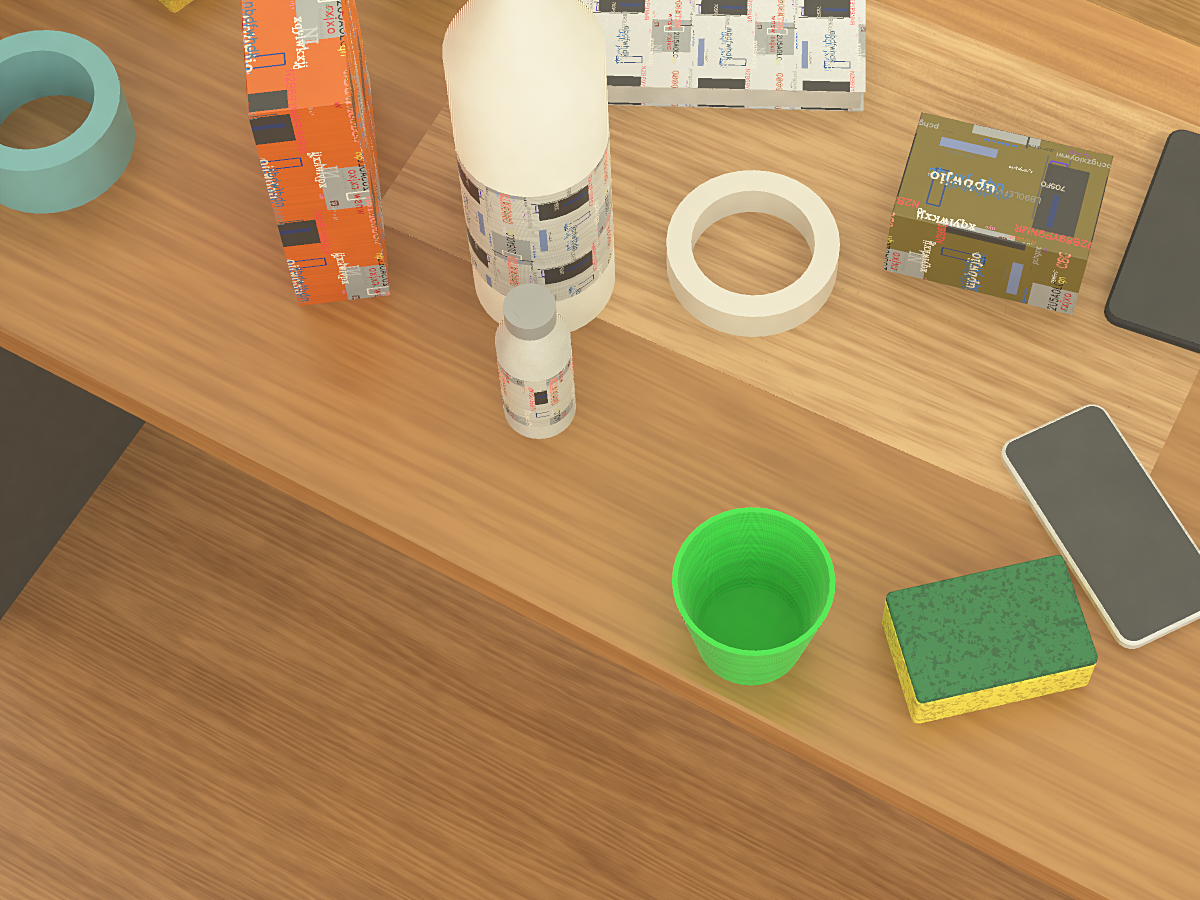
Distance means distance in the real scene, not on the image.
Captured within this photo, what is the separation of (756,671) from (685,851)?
76.7 cm

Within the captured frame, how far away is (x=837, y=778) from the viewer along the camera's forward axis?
2.108m

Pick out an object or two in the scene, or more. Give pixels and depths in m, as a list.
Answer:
- bottle (535,363): 1.383 m
- sponge (988,639): 1.350 m

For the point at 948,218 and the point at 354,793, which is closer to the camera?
the point at 948,218

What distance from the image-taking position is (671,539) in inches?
56.15

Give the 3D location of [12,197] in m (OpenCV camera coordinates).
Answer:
(-0.371, -0.159, 1.533)

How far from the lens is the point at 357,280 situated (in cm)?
148.9

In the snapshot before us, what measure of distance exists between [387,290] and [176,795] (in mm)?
771

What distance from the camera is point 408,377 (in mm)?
1482

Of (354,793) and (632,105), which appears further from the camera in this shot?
(354,793)

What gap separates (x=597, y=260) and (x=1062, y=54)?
14.21 inches

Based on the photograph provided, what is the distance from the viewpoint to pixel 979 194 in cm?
145.4

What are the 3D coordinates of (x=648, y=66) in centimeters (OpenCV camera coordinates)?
(3.1, -24.6, 155.8)

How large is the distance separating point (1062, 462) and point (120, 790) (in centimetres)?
101.9

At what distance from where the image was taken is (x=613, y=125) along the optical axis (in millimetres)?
1563

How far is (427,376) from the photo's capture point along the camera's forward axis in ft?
4.861

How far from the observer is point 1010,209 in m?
1.449
